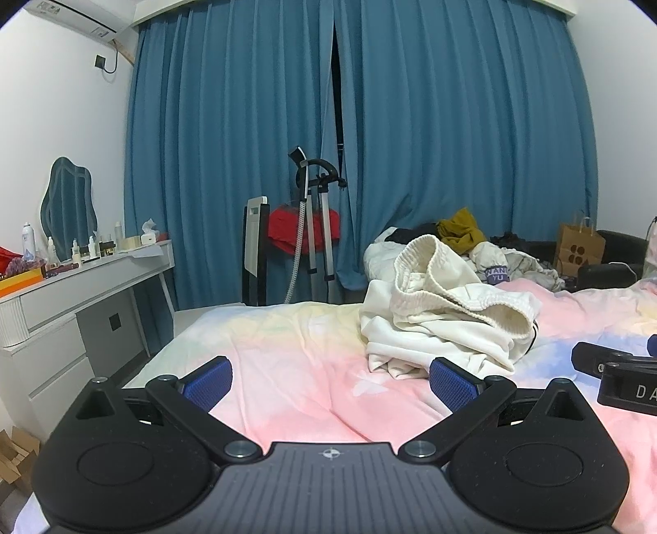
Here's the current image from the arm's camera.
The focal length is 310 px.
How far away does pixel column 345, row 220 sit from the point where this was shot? Approximately 180 centimeters.
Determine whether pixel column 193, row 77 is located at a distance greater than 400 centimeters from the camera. No.
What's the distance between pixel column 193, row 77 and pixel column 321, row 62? Approximately 87 centimeters.
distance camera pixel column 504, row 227 Approximately 166 centimeters.
